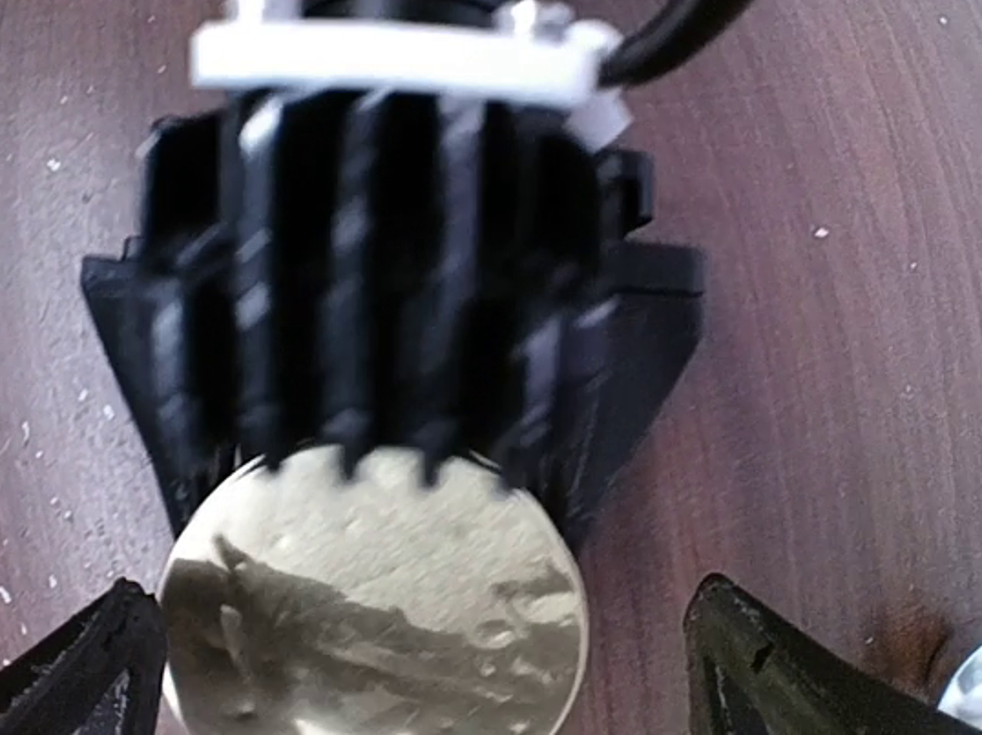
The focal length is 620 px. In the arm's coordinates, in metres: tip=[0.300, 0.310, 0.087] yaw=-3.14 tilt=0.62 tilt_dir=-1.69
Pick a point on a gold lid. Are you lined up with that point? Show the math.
Gold lid: pixel (373, 606)
Spot straight below the gripper: (417, 607)
Offset right in the image ≈ -0.008 m
Offset up in the image ≈ 0.000 m
Image right, in the arm's axes = (cos(yaw), sin(yaw)) = (cos(-3.14), sin(-3.14)) = (-1.000, -0.002)
Image up, in the arm's axes = (-sin(yaw), cos(yaw)) = (0.002, -1.000)
Move = offset right * image right + offset up * image up = -0.008 * (-1.000, -0.002) + 0.000 * (0.002, -1.000) = (0.008, 0.000) m
Goal = tip + move = (0.300, 0.310) + (0.008, 0.000) = (0.308, 0.310) m
Distance to move = sqrt(0.008^2 + 0.000^2) = 0.008 m
Lined up (within 0.02 m)? 0.008 < 0.02, so yes
